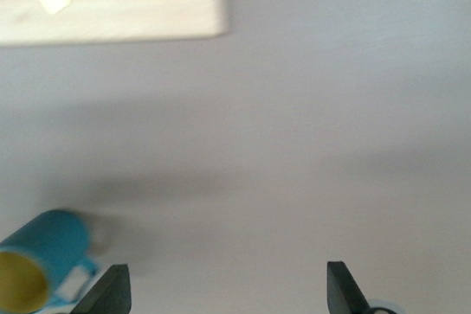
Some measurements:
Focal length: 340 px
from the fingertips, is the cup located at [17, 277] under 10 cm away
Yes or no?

No.

